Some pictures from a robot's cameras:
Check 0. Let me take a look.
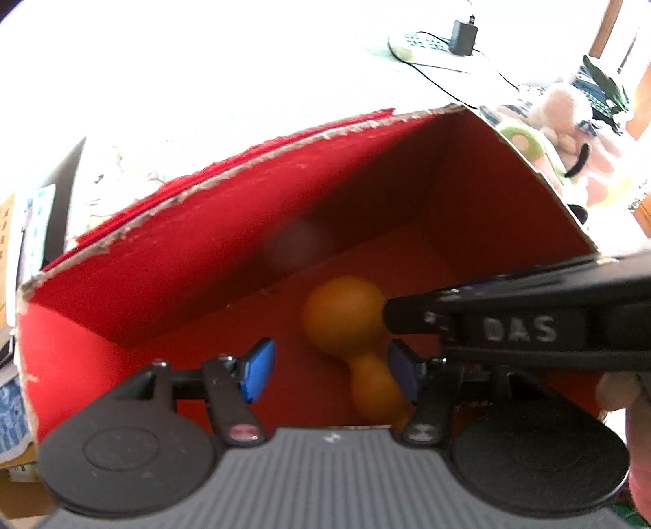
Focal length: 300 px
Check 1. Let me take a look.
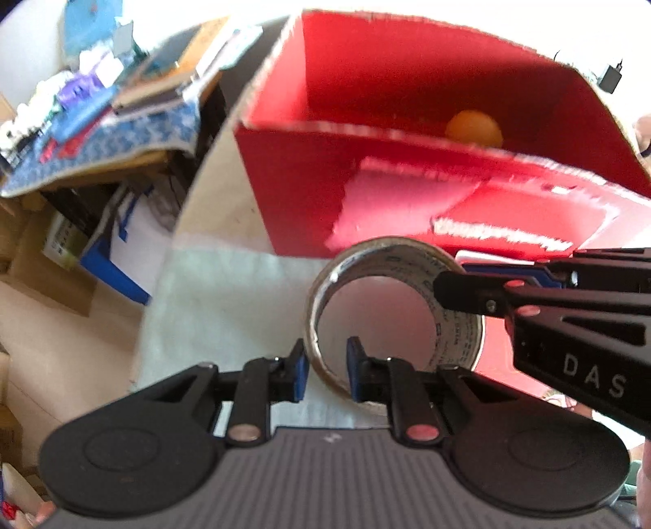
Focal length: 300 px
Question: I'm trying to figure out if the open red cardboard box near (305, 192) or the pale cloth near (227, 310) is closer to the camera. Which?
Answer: The open red cardboard box

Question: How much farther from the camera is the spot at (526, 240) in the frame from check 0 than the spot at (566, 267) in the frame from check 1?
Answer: 4.8 centimetres

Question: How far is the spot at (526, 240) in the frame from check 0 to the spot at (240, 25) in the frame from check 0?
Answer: 54.6 centimetres

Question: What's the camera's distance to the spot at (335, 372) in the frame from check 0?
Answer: 21.3 centimetres

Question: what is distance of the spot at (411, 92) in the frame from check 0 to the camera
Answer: 40.5 centimetres

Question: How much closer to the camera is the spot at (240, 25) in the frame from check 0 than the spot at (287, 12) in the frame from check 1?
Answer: 11.7 centimetres

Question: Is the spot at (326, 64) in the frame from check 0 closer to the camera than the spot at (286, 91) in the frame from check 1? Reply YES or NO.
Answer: NO

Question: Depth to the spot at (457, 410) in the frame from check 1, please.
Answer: 7.0 centimetres

